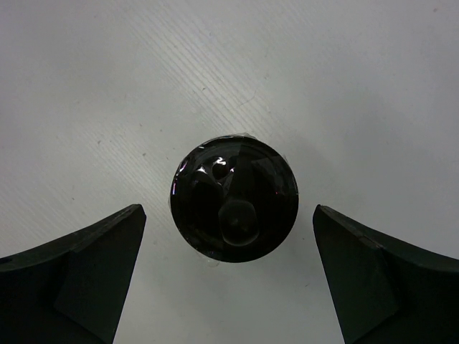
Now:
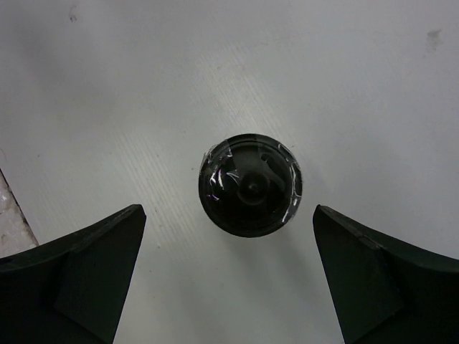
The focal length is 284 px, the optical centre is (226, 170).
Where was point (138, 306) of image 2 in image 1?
hidden
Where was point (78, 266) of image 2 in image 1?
on the gripper
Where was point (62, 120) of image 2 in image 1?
out of view
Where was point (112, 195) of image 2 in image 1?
[19, 194]
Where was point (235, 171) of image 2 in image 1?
moved
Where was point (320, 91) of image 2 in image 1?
[219, 15]
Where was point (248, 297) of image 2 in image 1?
[197, 264]
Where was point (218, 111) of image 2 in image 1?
[108, 69]
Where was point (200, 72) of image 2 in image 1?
[74, 28]
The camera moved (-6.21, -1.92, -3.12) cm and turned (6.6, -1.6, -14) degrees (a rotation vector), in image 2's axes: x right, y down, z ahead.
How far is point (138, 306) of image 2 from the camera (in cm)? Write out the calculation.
Match in image 1: hidden, so can't triangulate
Depth ≈ 27.1 cm
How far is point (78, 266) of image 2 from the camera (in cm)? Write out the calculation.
Match in image 1: it moves with the camera, so can't triangulate
Depth ≈ 8.7 cm
